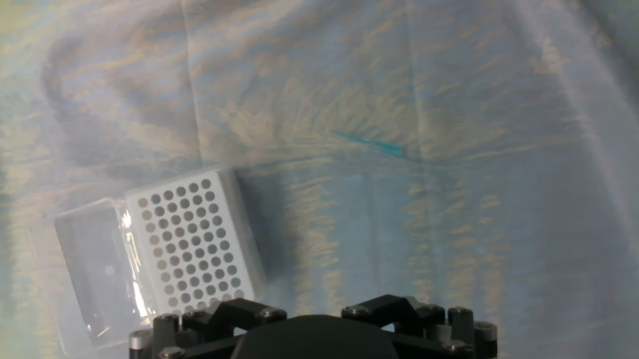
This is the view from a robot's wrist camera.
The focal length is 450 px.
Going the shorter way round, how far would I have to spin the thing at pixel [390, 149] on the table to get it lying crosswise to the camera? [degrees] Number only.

18

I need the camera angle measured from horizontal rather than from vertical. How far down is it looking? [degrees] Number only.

89

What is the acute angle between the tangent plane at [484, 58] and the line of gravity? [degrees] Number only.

90

